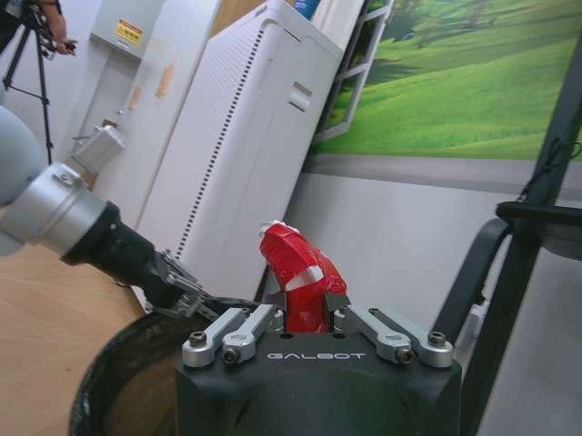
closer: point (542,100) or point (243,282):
point (542,100)
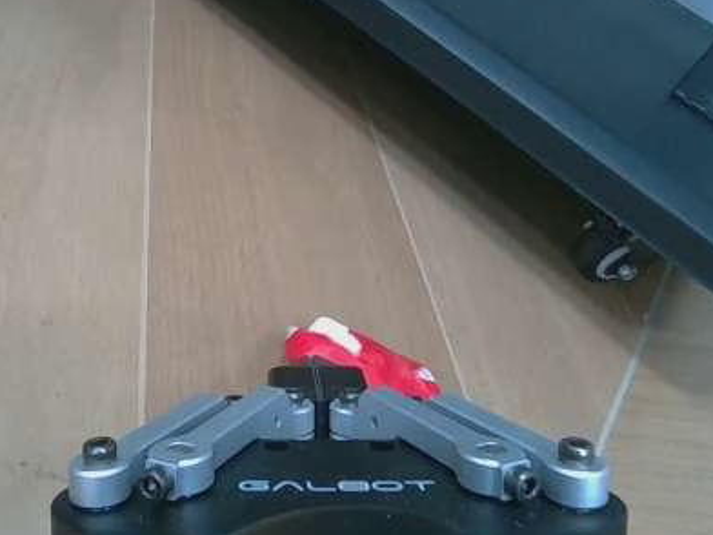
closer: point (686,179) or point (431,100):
point (686,179)
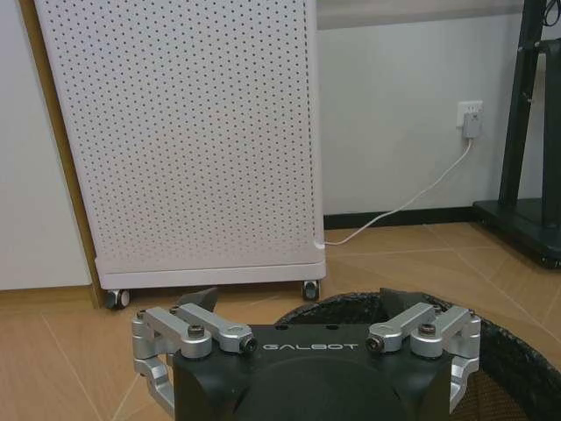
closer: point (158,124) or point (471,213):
point (158,124)
